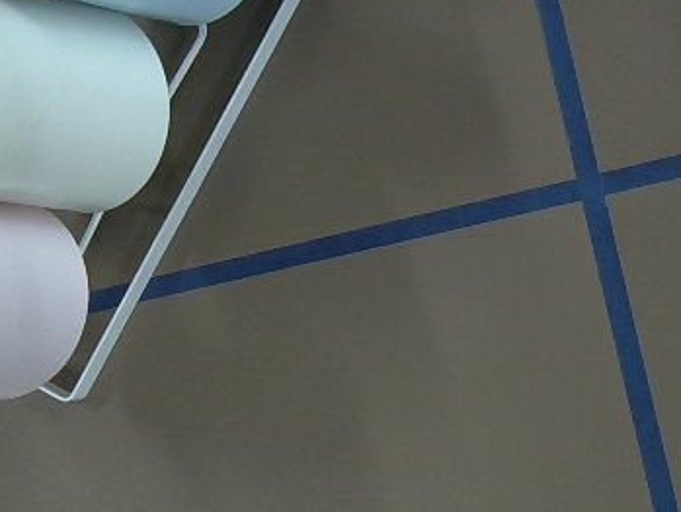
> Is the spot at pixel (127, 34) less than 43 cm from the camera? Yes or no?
Yes
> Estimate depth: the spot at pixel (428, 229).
Estimated at 40.7 cm.
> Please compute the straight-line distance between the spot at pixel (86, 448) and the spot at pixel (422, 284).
Straight line: 17.5 cm.
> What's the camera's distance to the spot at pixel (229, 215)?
That's 42.4 cm.
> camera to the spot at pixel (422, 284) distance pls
It's 40.5 cm away.
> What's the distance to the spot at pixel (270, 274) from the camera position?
It's about 41.8 cm away.
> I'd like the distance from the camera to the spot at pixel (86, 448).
The camera is 42.6 cm from the spot at pixel (86, 448).
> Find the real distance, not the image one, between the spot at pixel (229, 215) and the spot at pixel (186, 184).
My estimate is 2.4 cm.
